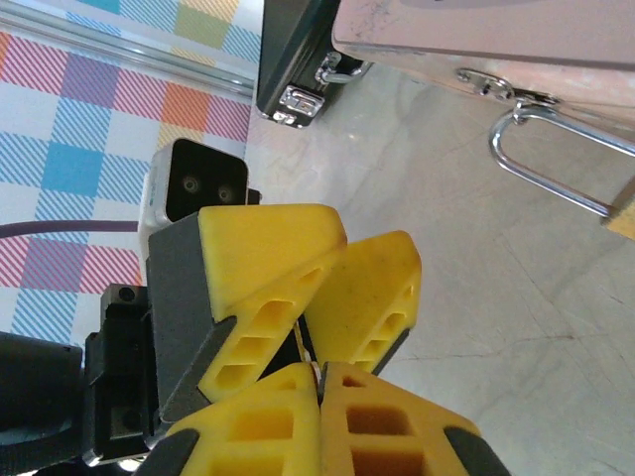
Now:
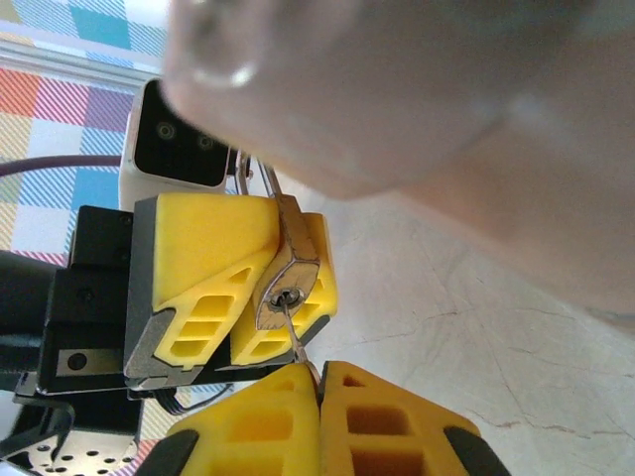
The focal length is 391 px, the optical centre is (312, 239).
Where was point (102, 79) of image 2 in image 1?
[84, 45]
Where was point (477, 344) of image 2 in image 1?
[613, 379]
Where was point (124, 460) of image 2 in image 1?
out of view
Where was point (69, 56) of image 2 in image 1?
[47, 14]
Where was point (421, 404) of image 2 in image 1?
on the gripper
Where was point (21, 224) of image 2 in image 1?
out of view
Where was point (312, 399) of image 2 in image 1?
on the gripper
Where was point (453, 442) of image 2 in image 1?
on the gripper
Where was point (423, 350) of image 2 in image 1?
[513, 377]
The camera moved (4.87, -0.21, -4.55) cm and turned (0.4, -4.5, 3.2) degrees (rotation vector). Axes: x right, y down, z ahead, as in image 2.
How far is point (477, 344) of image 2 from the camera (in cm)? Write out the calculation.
Same point in image 1: (613, 379)
Lens distortion: small
Without the rotation = (613, 379) rotated by (-0.4, 4.5, -3.2) degrees = (674, 373)
Disparity in x = 674 − 477 = 197 px
Pixels from centre = 674 − 312 = 362 px
Depth = (focal length × move right − pixels from centre × move ahead) ÷ disparity = (391 × 4.87 − 362 × (-4.55)) ÷ 197 = (1904.17 − (-1647.1)) ÷ 197 = 3551.27 ÷ 197 = 18.0 cm
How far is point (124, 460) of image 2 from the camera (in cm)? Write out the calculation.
Same point in image 1: out of view, so can't triangulate
Depth ≈ 23.0 cm
